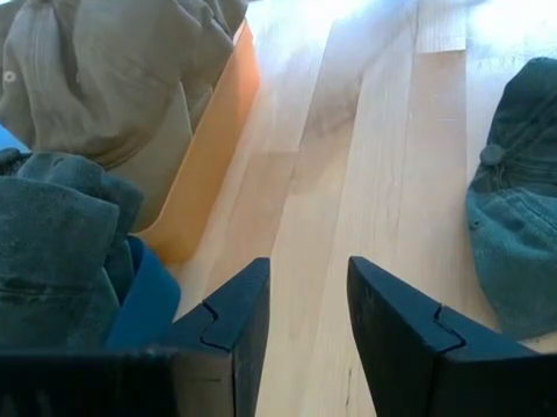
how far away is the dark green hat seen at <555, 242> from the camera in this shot 197 millimetres, roughly.
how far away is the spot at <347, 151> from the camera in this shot 333 millimetres, roughly.
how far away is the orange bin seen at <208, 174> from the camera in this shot 326 millimetres, roughly.
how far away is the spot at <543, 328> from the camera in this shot 210 millimetres, roughly.
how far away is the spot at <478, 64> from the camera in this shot 340 millimetres, roughly.
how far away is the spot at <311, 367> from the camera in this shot 244 millimetres, roughly.
